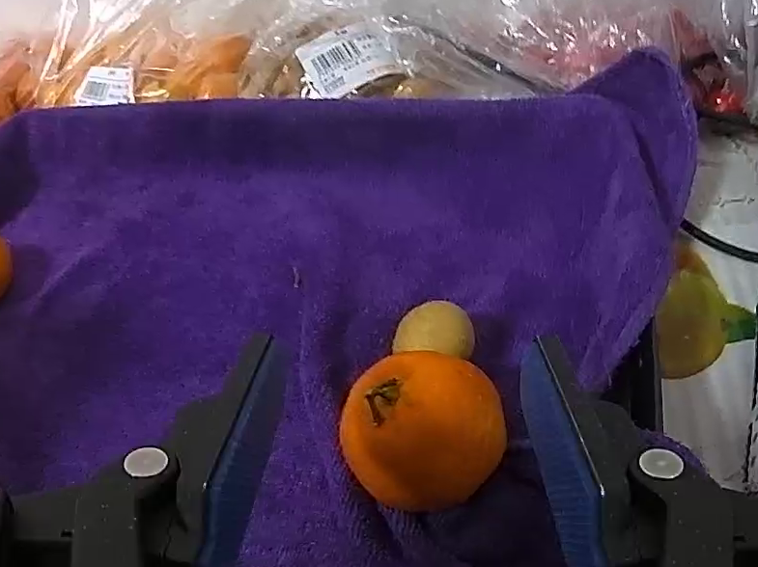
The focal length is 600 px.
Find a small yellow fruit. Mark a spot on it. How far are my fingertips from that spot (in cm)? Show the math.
Where the fingertips would meet: pixel (406, 361), depth: about 12.9 cm
Small yellow fruit: pixel (433, 328), depth: about 17.1 cm
Ahead = object depth - fingertip depth = 17.1 - 12.9 = 4.2 cm
Right of the fingertips: about 0.8 cm
Down from the fingertips: about 0.1 cm
Total distance = sqrt(ahead^2 + right^2 + down^2) = sqrt(4.2^2 + 0.8^2 + 0.1^2) = 4.3 cm
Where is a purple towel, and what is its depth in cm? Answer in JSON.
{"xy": [294, 199], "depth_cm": 25.5}
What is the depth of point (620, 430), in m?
0.084
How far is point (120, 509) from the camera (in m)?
0.063
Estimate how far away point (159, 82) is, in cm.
31.0
